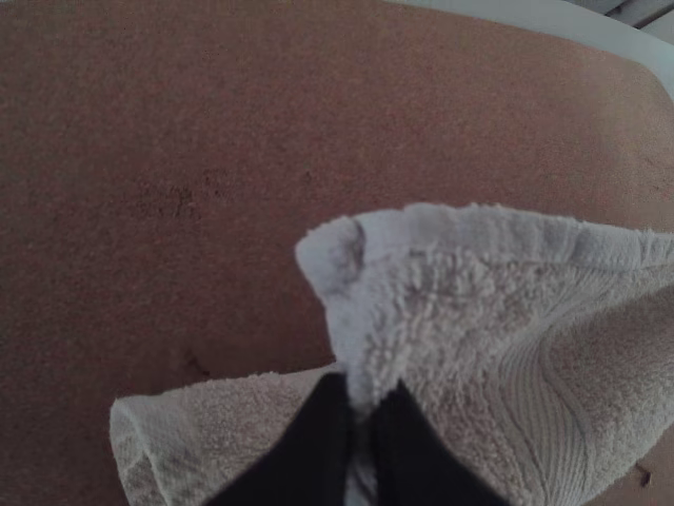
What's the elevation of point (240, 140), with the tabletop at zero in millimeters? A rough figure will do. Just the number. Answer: 0
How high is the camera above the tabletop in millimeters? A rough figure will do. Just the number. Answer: 212
